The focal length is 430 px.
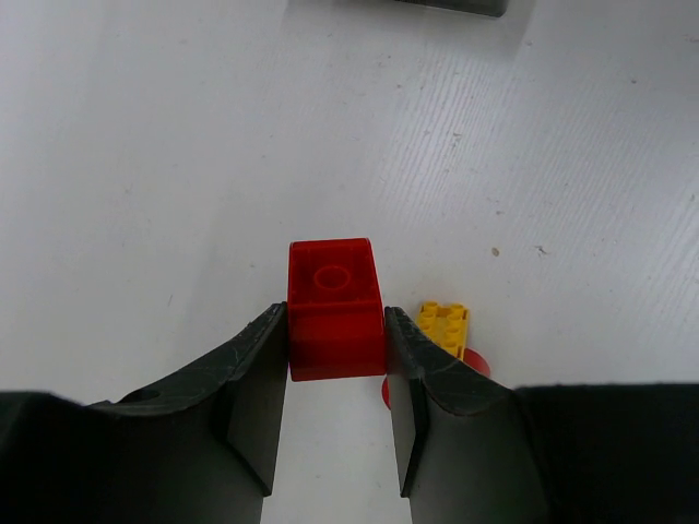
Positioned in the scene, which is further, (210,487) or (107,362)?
(107,362)

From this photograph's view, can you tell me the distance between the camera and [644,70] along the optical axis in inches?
9.51

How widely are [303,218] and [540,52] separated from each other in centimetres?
18.4

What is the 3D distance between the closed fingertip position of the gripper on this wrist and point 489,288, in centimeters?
15.4

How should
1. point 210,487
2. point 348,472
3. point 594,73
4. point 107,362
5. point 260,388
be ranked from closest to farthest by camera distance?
point 210,487 → point 260,388 → point 594,73 → point 348,472 → point 107,362

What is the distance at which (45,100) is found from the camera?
37.2 centimetres

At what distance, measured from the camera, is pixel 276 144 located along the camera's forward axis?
310 millimetres

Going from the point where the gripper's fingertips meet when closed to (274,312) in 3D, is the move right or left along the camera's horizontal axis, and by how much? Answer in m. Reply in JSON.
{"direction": "left", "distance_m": 0.019}

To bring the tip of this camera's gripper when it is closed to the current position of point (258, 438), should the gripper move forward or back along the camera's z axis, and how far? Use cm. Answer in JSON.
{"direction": "back", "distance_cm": 4.9}

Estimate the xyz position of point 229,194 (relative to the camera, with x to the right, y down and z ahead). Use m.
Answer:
(-0.093, -0.055, 0.323)

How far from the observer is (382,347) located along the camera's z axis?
0.138 m

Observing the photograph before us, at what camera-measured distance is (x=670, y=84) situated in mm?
238

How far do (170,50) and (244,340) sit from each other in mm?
314

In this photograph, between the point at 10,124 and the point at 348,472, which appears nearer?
the point at 348,472

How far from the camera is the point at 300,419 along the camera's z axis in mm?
315

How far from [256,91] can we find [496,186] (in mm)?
185

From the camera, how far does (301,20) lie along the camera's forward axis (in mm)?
300

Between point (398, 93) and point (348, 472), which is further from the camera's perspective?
point (348, 472)

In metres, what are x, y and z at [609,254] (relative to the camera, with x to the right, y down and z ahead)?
(0.152, -0.008, 0.251)

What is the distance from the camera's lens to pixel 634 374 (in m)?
0.250

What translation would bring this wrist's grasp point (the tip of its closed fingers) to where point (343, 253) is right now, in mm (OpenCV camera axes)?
(2, -22, 14)

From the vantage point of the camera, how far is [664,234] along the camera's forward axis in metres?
0.242

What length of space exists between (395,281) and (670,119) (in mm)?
184

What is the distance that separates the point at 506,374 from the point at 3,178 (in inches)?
18.22

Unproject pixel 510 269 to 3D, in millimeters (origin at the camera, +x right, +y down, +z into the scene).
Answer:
(99, 1, 268)

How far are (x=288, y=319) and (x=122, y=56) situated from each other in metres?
0.327

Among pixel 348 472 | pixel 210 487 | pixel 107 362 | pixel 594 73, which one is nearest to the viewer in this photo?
pixel 210 487
